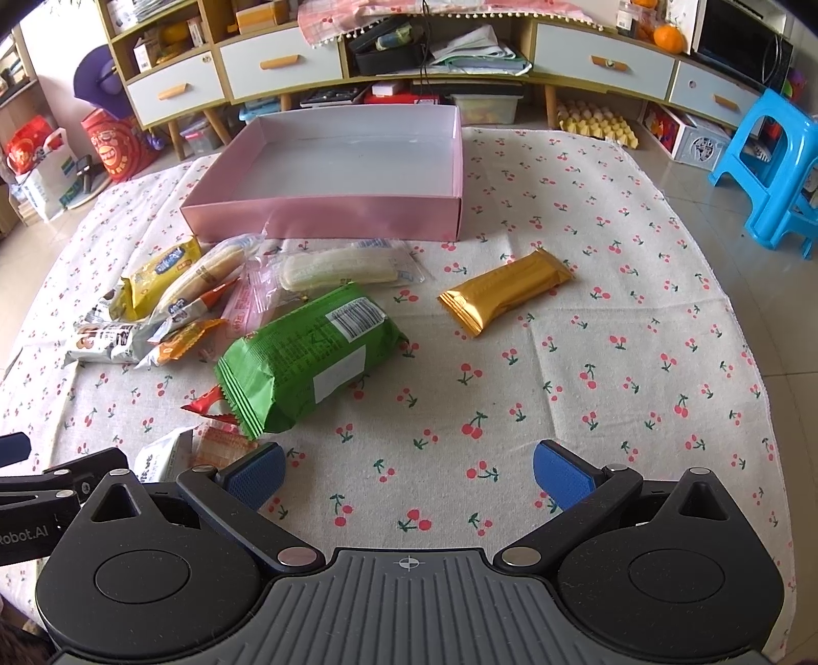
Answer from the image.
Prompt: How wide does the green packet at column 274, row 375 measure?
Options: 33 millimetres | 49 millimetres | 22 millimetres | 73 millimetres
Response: 49 millimetres

